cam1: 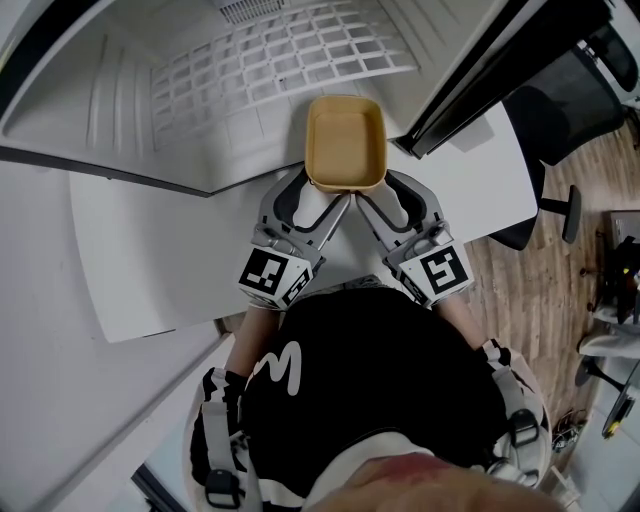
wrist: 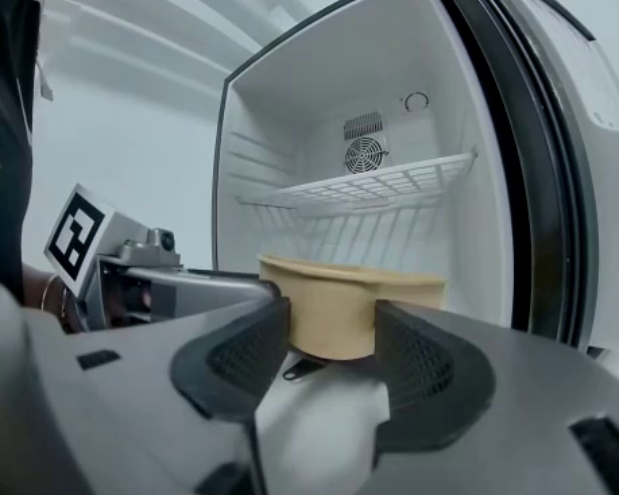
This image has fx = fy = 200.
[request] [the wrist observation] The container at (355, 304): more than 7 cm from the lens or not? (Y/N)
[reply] Y
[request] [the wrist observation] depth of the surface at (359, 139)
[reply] 37.5 cm
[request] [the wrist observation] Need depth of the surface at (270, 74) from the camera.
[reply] 28.8 cm
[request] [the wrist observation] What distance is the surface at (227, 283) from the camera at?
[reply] 11.3 cm
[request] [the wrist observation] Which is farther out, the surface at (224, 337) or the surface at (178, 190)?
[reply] the surface at (178, 190)
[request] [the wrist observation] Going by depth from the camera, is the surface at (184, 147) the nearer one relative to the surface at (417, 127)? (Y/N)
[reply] N
